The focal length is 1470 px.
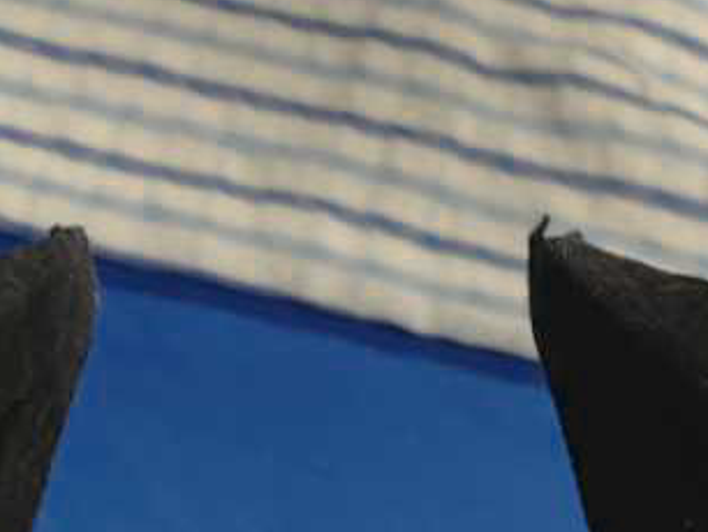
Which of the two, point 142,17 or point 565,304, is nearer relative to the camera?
point 565,304

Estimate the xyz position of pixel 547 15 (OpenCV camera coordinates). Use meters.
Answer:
(0.049, -0.063, 0.370)

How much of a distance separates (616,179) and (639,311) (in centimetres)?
22.4

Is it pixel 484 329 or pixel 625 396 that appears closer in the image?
pixel 625 396

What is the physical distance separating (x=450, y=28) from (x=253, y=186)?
0.067 meters

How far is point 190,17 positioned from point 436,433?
120 mm

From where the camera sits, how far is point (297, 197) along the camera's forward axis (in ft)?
1.100

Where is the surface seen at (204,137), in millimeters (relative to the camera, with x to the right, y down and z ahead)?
(-35, -30, 340)

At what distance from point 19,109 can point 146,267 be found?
0.050 meters

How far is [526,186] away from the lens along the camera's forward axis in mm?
345

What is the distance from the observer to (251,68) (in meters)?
0.351

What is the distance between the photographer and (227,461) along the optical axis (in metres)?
0.305

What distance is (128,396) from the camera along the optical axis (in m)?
0.311

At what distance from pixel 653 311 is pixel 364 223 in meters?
0.206

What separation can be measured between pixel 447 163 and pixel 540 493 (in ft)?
0.265

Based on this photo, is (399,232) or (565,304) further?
(399,232)

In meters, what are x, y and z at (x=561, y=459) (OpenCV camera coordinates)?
(0.044, 0.041, 0.316)

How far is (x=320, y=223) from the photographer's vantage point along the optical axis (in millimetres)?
333

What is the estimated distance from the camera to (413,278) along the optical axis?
12.94 inches

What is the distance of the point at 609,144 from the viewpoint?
353 millimetres

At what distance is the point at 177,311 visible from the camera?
1.061ft
